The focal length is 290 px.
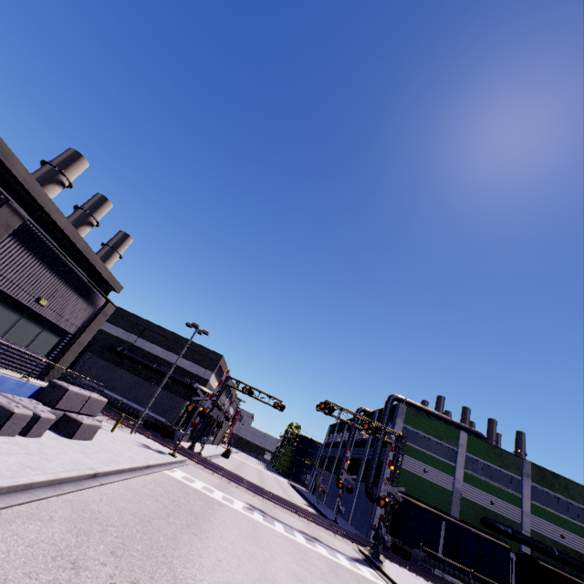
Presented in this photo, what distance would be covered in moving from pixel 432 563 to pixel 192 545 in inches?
1134

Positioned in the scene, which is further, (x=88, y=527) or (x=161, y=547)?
(x=161, y=547)

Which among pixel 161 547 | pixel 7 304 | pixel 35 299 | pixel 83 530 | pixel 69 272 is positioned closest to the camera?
pixel 83 530

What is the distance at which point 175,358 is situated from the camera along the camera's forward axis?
37469 mm

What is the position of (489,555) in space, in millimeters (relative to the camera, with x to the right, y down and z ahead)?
(18331, 24427, 27094)

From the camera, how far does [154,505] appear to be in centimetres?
1099

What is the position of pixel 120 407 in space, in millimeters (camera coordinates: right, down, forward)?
(-17487, 11798, 29844)

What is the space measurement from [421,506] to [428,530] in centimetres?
186

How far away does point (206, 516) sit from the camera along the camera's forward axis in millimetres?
12758

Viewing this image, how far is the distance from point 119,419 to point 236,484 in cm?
1099

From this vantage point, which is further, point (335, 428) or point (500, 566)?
point (335, 428)

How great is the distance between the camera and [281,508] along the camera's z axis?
23.9 m

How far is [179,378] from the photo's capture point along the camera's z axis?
35.0 meters

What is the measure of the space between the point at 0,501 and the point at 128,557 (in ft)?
10.1

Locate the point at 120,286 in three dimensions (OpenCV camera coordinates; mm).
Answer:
(-17184, -504, 29328)

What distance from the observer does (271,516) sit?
19.9 m

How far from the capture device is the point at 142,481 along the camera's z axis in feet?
43.8

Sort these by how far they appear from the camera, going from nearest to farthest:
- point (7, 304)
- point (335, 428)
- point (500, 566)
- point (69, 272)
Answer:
point (7, 304) < point (69, 272) < point (500, 566) < point (335, 428)

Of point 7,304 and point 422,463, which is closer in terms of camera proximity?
point 7,304

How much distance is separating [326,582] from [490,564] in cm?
2600

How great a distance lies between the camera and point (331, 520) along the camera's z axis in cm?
3162

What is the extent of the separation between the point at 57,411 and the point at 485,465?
43.8 metres

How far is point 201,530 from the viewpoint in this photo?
10820mm
